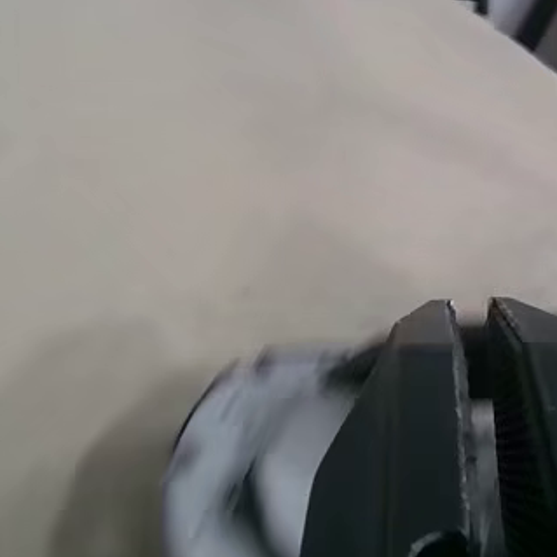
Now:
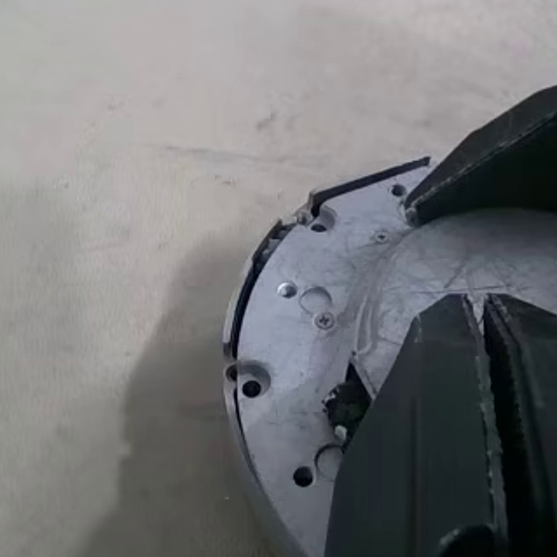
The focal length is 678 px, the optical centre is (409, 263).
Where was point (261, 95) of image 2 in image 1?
[253, 270]
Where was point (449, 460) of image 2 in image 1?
on the gripper
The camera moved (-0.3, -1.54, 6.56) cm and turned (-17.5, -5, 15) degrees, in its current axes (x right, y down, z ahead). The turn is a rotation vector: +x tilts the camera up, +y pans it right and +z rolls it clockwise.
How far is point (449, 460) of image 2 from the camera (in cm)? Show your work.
In image 1: it moves with the camera, so can't triangulate
Depth by eye ~ 6.2 cm
